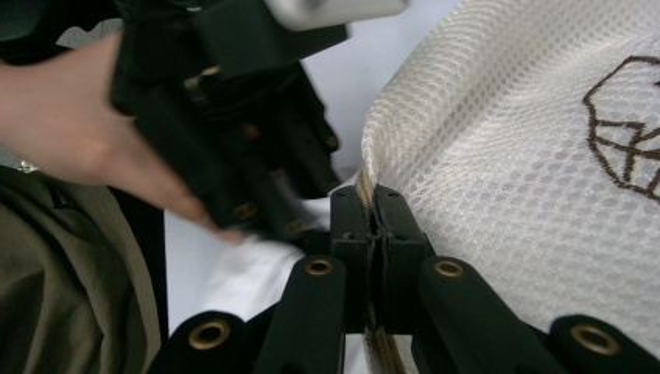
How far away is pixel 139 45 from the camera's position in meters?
0.10

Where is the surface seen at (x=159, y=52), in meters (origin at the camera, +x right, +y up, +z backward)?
(-0.053, 0.042, -0.104)

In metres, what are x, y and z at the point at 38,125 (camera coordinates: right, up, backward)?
(-0.122, 0.026, -0.140)

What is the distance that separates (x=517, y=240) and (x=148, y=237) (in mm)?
339

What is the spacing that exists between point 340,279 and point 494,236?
0.11 metres

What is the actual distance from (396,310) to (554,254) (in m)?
0.10

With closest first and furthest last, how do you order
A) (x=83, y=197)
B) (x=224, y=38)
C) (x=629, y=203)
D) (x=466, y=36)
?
(x=224, y=38) < (x=629, y=203) < (x=466, y=36) < (x=83, y=197)

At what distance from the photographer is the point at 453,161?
6.80 inches

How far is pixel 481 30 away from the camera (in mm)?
168

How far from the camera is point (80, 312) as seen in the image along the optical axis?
292mm

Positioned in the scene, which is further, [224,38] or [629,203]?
[629,203]

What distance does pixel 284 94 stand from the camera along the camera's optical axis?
0.14 meters

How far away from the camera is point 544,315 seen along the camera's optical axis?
12.3 cm

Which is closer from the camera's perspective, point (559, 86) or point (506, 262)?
point (506, 262)

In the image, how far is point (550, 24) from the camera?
17.8 centimetres

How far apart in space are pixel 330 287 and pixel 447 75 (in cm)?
13.8

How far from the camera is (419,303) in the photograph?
0.220 feet
